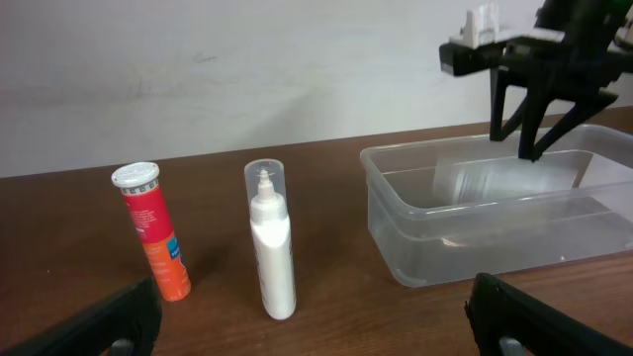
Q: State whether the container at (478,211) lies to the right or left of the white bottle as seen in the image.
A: right
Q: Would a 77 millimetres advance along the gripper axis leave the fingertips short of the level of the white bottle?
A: Yes
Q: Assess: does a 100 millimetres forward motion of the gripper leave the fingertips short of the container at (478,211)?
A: Yes
